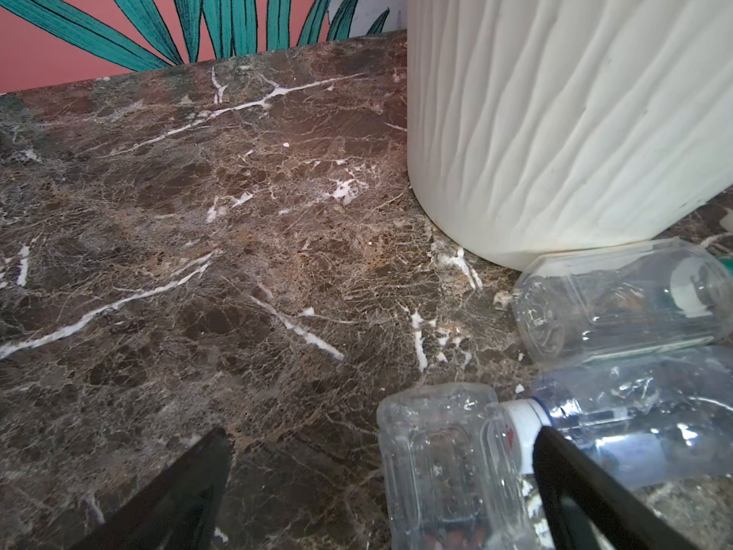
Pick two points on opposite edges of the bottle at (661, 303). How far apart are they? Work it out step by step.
Real size ≈ 6.1 cm
Endpoints: (653, 240), (667, 350)
Size in the image = √((667 − 653)² + (350 − 240)²) = 111 px
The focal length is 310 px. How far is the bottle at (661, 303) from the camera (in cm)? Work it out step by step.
Distance from the camera = focal length × real size / size in the image = 310 × 6.1 / 111 = 17.0 cm
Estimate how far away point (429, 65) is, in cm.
17.0
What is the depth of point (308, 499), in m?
0.175
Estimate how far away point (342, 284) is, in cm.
23.8
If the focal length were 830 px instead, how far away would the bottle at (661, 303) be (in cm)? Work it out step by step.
Distance from the camera = focal length × real size / size in the image = 830 × 6.1 / 111 = 45.6 cm
